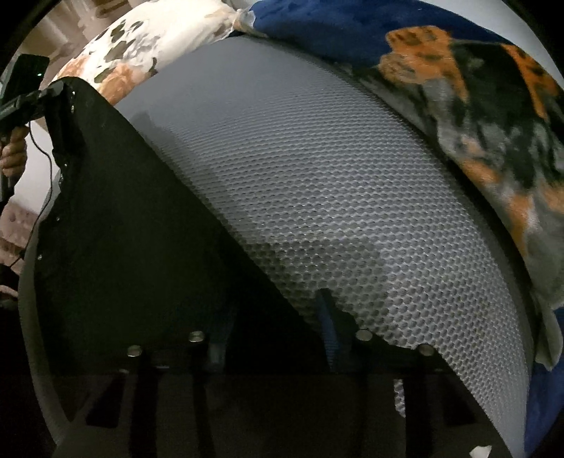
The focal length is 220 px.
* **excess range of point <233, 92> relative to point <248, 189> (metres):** 0.038
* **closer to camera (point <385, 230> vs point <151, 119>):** point <385, 230>
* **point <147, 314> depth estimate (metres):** 0.132
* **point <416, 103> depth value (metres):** 0.111
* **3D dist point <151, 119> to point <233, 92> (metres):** 0.119
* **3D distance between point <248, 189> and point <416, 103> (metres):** 0.142
